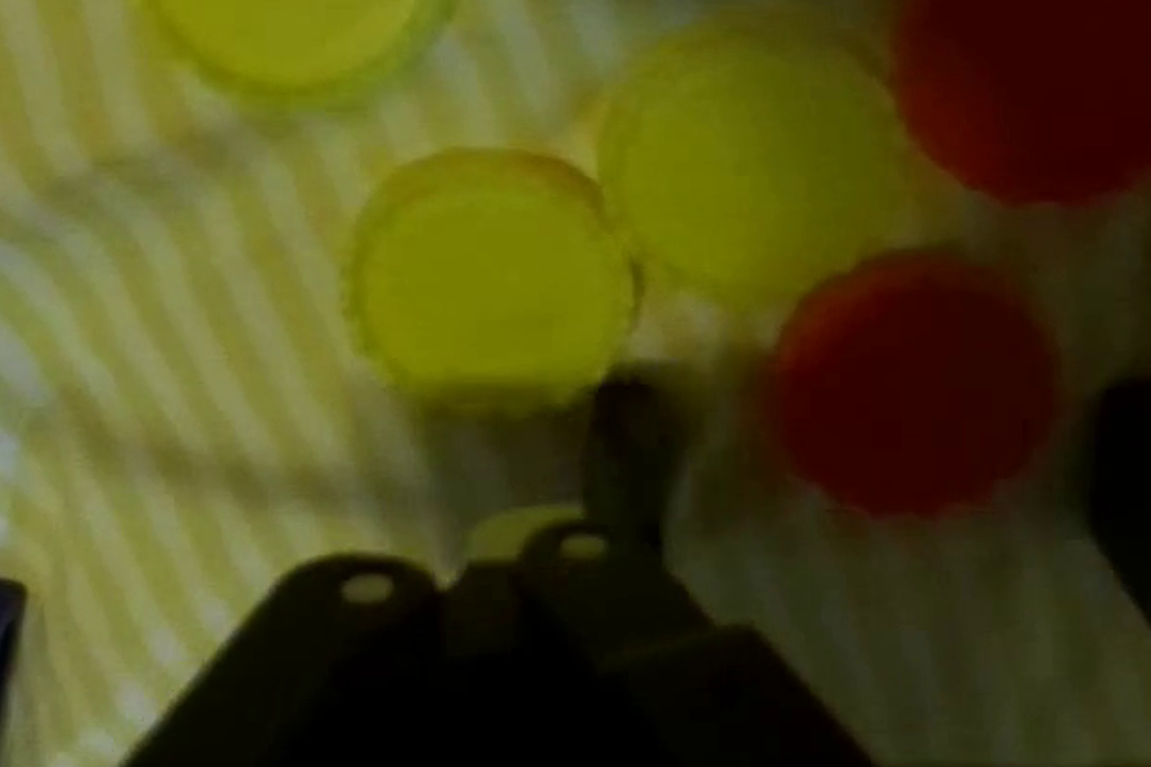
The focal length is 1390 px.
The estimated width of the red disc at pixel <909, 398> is 3 centimeters.
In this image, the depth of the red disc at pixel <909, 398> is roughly 15 centimeters.
